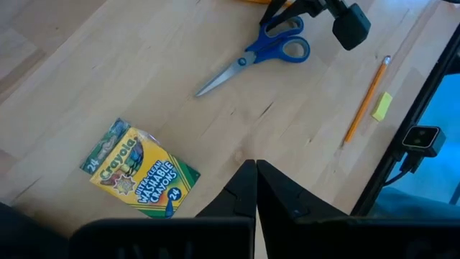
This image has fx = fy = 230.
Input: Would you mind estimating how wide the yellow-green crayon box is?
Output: 7.0 centimeters
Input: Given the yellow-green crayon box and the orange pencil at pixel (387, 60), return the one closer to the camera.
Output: the yellow-green crayon box
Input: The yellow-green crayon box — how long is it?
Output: 11.8 centimeters
